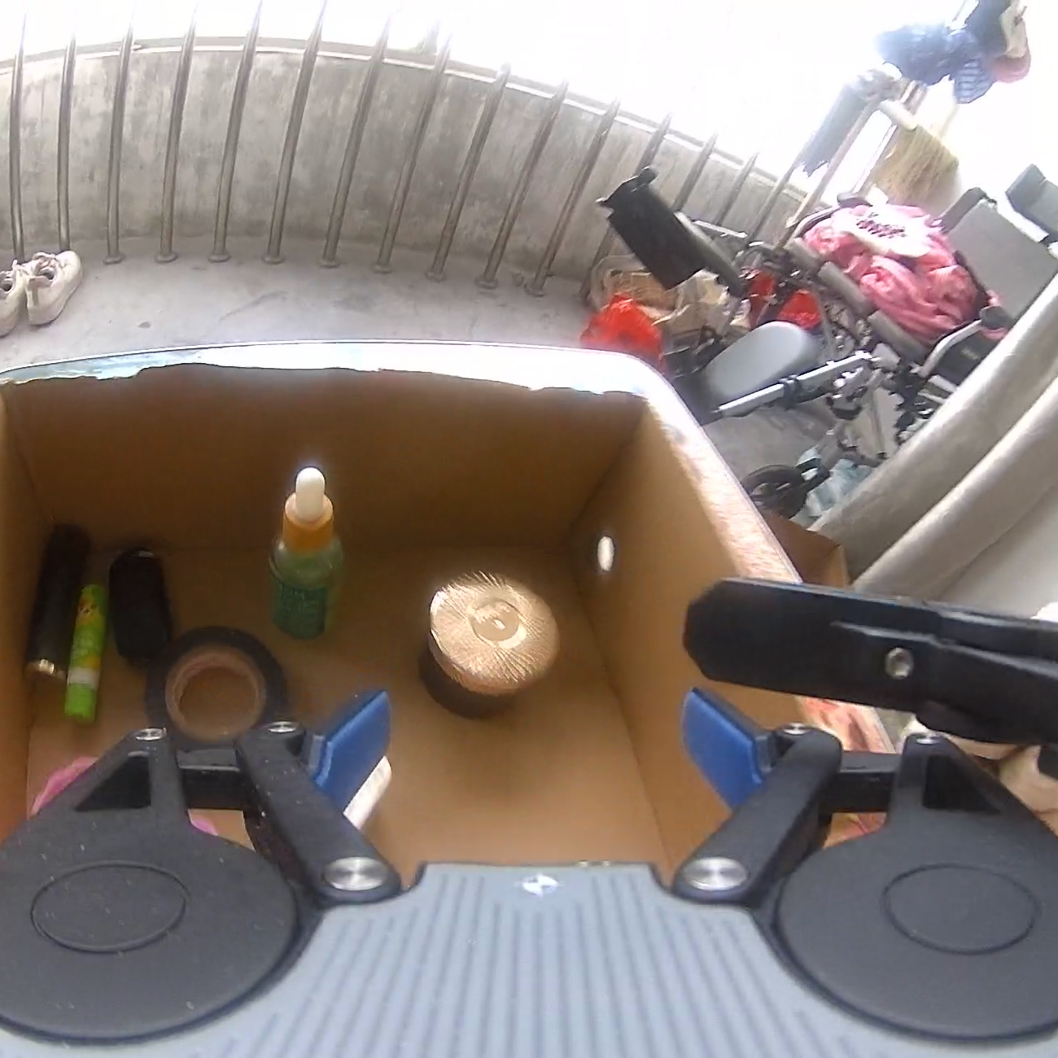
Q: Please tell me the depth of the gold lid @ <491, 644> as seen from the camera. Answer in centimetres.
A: 24.7
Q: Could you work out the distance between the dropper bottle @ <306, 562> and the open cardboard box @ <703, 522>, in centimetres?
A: 16.4
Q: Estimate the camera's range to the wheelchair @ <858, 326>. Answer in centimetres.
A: 107.0
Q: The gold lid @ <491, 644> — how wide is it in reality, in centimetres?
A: 5.6
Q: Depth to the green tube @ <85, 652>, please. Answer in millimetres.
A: 206
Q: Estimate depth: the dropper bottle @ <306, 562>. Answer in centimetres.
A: 23.3
